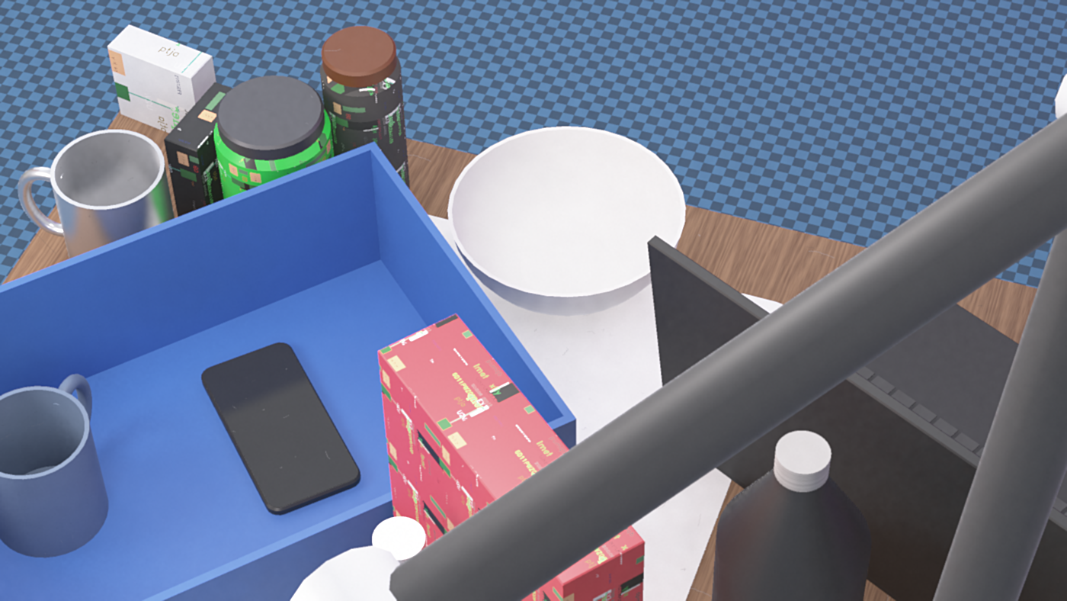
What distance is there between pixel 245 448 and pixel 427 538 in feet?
0.86

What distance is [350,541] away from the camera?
1512 millimetres

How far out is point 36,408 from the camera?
162.3 cm

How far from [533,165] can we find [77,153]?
1.134 ft

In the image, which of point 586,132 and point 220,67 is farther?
point 220,67

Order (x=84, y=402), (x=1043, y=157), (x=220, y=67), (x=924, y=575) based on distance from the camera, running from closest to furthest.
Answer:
(x=1043, y=157)
(x=924, y=575)
(x=84, y=402)
(x=220, y=67)

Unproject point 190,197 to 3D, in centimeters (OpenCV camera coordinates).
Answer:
(-26.3, -7.9, 181.0)

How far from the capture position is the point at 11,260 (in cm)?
265.5

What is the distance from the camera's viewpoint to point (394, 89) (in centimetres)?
175.5

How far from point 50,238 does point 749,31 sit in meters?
1.27

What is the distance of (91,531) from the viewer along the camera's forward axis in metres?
1.63

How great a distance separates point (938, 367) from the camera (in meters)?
1.71

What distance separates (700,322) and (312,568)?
29.6 cm

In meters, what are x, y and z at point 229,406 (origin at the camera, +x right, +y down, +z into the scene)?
(-0.219, 0.077, 1.699)

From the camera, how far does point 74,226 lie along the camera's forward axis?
1.73m

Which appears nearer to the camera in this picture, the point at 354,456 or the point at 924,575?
the point at 924,575

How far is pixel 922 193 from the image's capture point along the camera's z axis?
270.4 cm
